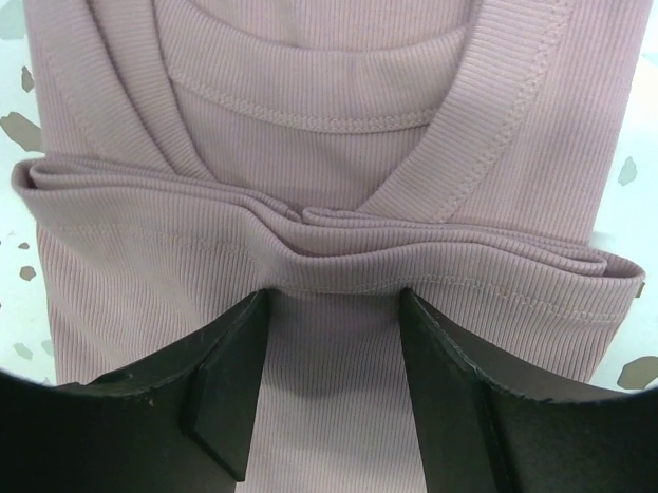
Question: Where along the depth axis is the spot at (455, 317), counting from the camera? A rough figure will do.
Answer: Around 14 centimetres.

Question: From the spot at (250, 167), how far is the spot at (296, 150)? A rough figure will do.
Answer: Around 2 centimetres.

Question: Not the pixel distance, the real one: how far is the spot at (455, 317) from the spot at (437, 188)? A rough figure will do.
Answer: Around 4 centimetres.

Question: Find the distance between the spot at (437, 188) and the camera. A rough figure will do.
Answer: Around 13 centimetres.

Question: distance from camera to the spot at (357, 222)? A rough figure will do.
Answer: Around 14 centimetres.

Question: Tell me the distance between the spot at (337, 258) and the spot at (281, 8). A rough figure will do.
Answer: Around 8 centimetres.

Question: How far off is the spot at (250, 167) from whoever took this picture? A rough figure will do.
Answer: Around 15 centimetres.

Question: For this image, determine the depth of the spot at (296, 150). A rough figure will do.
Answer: Around 14 centimetres.

